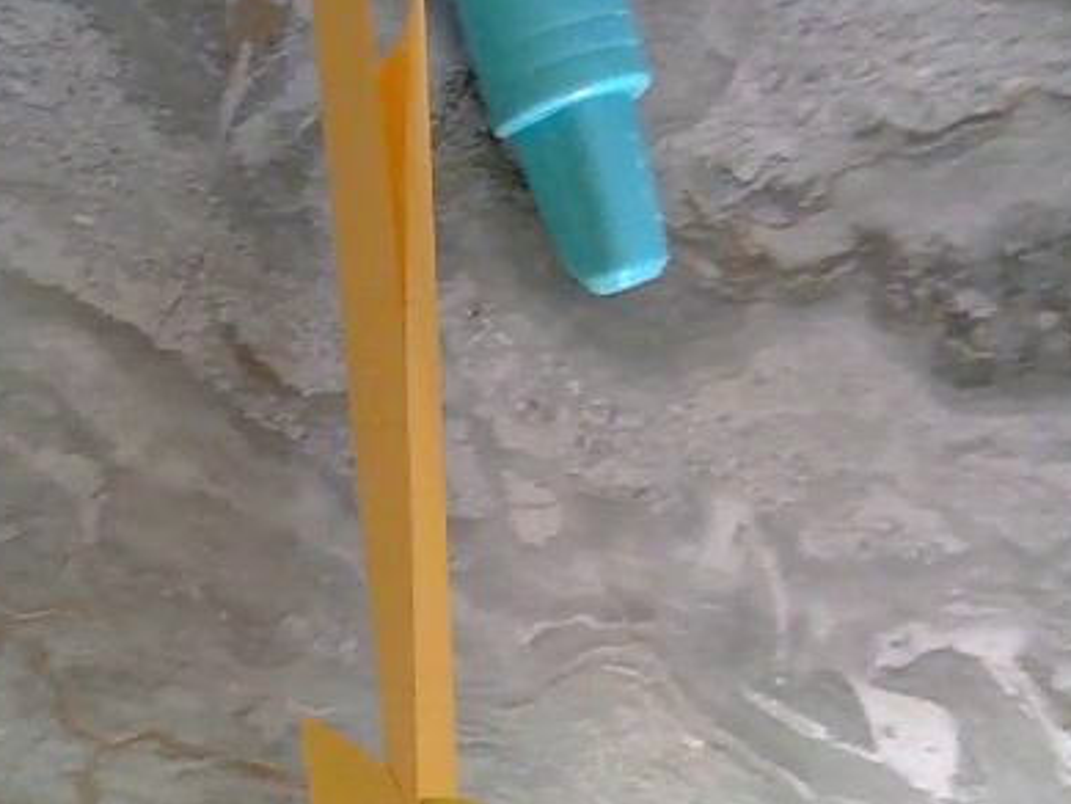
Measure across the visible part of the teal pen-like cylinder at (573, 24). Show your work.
Physical size ≈ 3.2 cm
Edges: (469, 54), (631, 8)
Apparent size = √((631 − 469)² + (54 − 8)²) = 168 px
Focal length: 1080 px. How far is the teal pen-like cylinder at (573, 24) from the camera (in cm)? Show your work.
Distance from the camera = focal length × physical size / apparent size = 1080 × 3.2 / 168 = 20.6 cm
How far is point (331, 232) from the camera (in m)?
0.213
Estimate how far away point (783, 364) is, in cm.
24.5
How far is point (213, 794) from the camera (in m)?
0.202
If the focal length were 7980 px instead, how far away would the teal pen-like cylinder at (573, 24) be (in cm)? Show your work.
Distance from the camera = focal length × physical size / apparent size = 7980 × 3.2 / 168 = 152.0 cm
